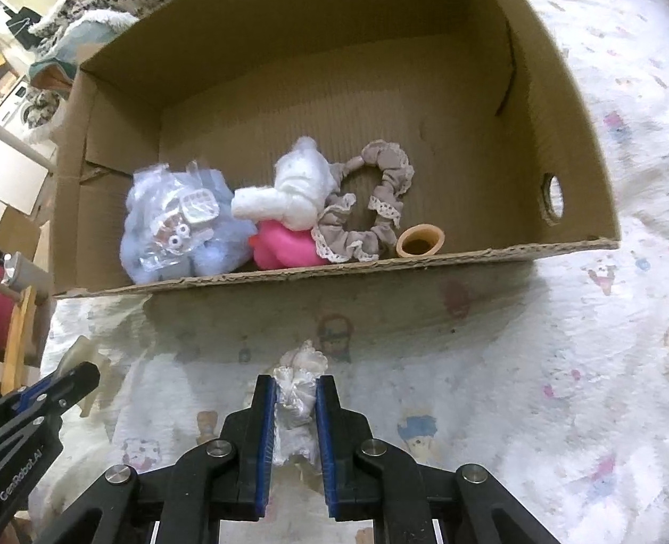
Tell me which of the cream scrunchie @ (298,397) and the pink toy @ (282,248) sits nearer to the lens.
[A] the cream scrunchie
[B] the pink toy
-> A
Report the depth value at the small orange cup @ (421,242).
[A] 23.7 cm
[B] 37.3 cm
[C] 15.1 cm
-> C
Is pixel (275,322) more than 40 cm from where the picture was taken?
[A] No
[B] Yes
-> A
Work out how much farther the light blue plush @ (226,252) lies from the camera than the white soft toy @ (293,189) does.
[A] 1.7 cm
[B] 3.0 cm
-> B
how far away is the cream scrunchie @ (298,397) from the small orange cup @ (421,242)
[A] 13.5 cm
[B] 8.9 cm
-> B
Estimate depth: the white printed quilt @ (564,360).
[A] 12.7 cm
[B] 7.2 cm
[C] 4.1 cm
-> A
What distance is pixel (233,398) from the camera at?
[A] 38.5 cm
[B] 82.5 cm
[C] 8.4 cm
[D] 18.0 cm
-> D
